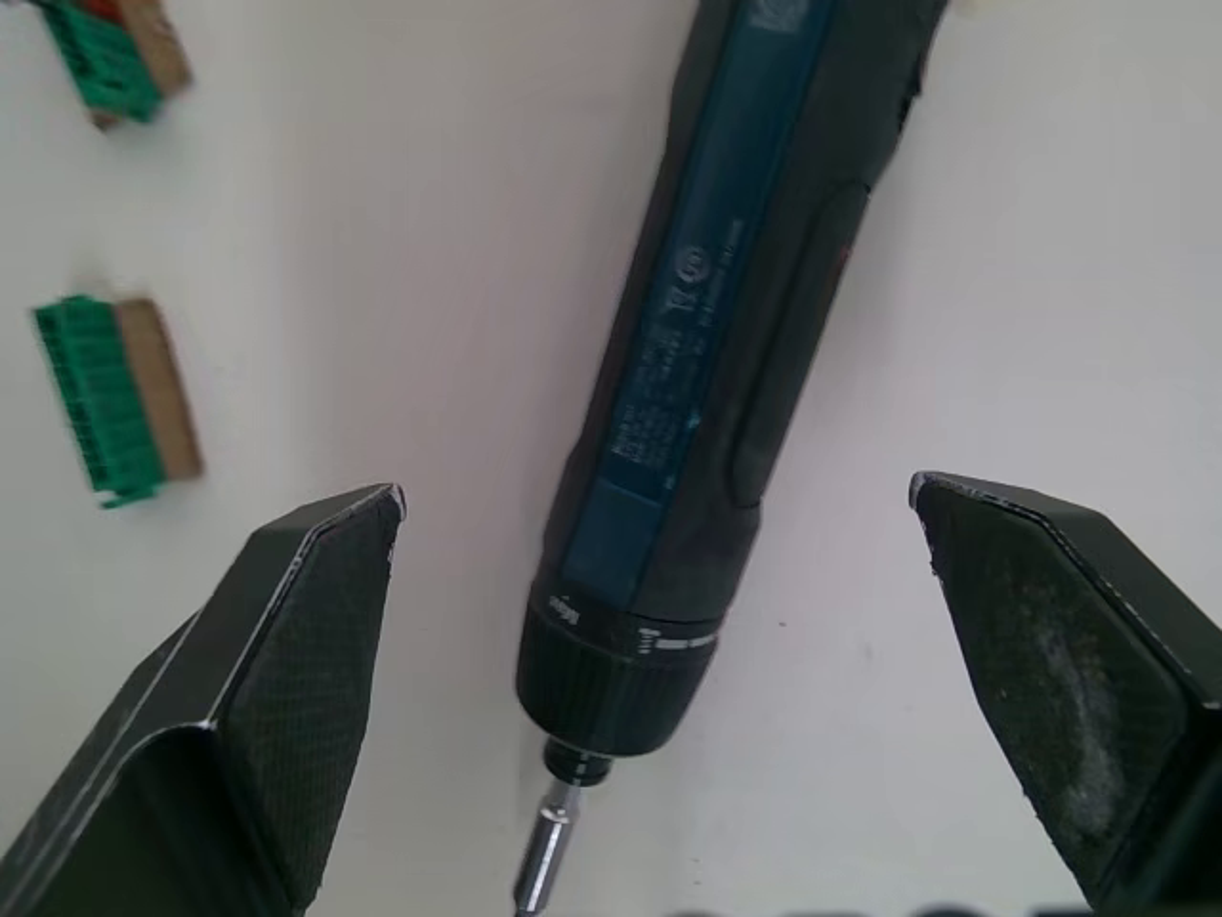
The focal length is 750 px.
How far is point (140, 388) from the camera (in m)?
0.177
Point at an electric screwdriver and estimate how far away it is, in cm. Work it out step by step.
Position in the image: (734, 325)
Endpoints: (589, 413), (771, 469)
Apparent span = √((771 - 589)² + (469 - 413)²) = 190 px
Physical span ≈ 3.3 cm
Depth = focal length · physical span / apparent span = 750 · 3.3 / 190 = 13.0 cm
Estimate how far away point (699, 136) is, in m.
0.116
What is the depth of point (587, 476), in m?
0.132
